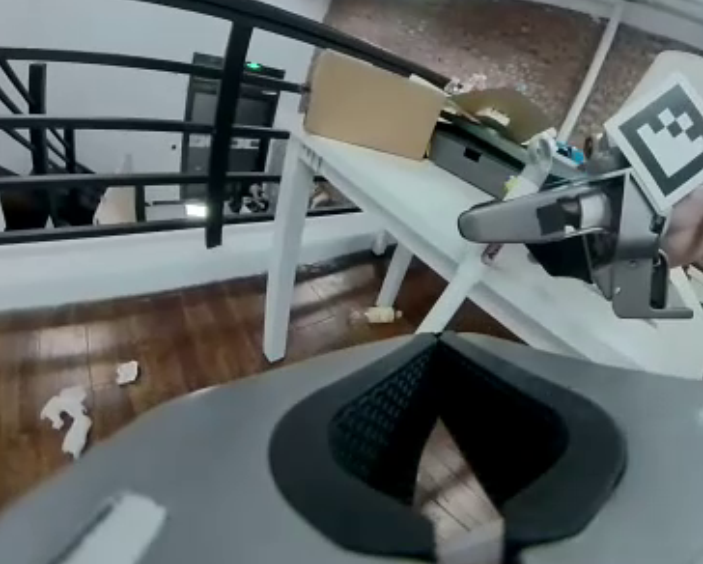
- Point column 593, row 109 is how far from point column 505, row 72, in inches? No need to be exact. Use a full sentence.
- The distance separating point column 505, row 72 and point column 593, row 109 is roughly 45 in.
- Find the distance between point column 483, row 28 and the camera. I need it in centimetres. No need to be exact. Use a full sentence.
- Measured from the camera, point column 483, row 28 is 237 cm away.
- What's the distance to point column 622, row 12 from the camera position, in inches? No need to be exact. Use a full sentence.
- In this image, the depth of point column 622, row 12 is roughly 46 in.
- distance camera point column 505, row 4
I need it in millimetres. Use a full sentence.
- Point column 505, row 4 has a depth from the camera of 2053 mm.
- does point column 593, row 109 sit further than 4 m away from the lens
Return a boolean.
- False
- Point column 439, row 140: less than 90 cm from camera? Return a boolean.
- True
